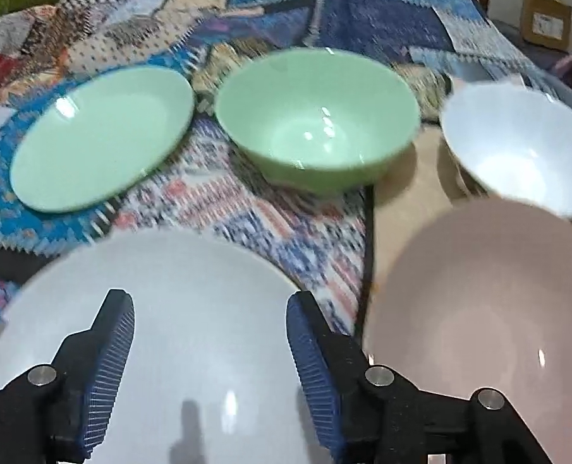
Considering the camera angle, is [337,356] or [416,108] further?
[416,108]

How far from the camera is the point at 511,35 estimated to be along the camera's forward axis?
3.864 ft

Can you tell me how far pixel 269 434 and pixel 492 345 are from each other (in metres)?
0.135

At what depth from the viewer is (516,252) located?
0.200 m

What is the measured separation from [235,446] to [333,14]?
0.574 metres

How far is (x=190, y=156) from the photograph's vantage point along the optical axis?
0.951 ft

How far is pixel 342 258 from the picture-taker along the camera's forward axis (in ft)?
0.754

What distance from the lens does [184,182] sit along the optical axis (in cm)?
26.7

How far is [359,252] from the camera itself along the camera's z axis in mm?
232

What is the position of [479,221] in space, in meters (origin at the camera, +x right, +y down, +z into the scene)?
(0.108, -0.004, 0.198)

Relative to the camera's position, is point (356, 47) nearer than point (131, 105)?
No

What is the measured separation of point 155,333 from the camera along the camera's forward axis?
20.3 cm

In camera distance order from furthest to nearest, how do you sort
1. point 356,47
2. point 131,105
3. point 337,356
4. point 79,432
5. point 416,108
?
point 356,47 → point 131,105 → point 416,108 → point 337,356 → point 79,432

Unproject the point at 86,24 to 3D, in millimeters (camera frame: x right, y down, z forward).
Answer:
(-510, -557, 832)

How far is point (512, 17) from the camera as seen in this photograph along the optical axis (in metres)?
1.325

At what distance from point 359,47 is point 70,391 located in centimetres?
48.3

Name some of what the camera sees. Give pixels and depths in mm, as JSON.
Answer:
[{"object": "white bowl", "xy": [528, 149], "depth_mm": 278}, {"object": "green bowl", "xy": [316, 117], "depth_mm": 319}, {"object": "green plate", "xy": [102, 139], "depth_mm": 322}, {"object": "white plate", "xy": [155, 395], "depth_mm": 185}, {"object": "pink bowl", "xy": [503, 345], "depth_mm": 199}]

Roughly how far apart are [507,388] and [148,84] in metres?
0.388
